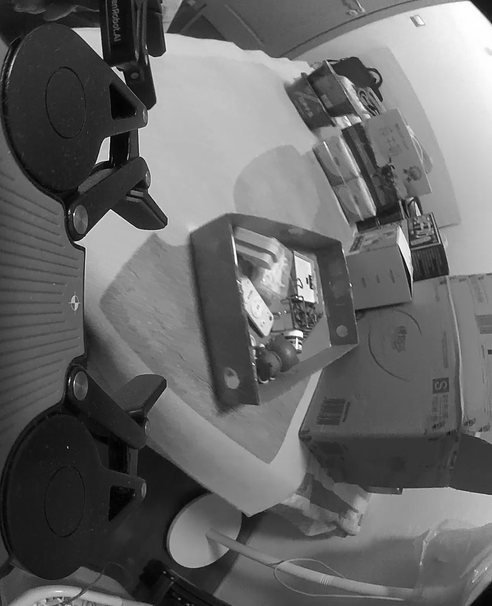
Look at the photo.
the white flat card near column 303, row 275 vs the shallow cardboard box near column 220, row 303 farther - the white flat card
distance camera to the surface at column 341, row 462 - 43.7 cm
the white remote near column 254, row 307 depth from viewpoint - 37.9 cm
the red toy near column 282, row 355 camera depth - 37.6 cm
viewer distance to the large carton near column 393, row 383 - 39.7 cm
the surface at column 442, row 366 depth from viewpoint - 35.3 cm
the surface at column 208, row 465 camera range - 33.8 cm
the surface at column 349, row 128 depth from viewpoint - 66.7 cm
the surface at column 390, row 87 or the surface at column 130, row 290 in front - the surface at column 130, row 290
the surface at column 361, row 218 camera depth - 76.6 cm
